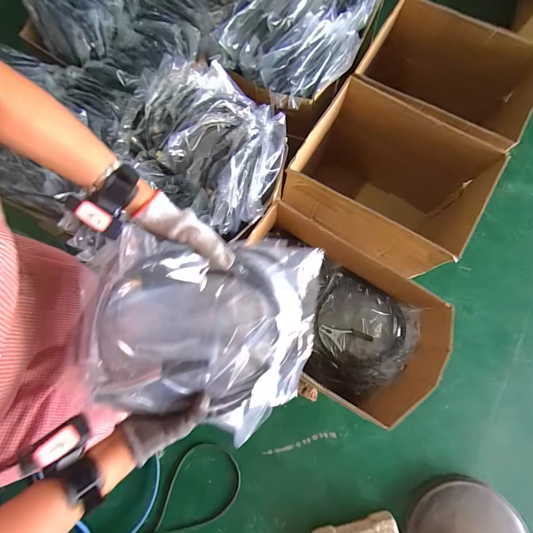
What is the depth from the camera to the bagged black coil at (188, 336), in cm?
39.9
